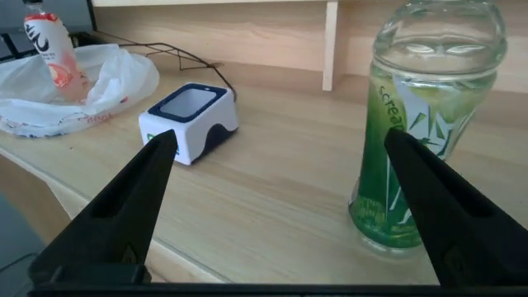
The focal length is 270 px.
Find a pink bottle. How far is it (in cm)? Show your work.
Location: (50, 49)
Edge pixels: (42, 57), (71, 41)
Size in the image = √((71 - 42)² + (57 - 41)²) = 33 px
Real size ≈ 6.5 cm
Depth = focal length · real size / size in the image = 270 · 6.5 / 33 = 53.2 cm
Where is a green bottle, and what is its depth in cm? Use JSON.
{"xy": [421, 124], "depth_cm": 15.4}
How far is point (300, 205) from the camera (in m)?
0.30
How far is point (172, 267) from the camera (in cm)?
27.9
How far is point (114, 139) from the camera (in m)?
0.46
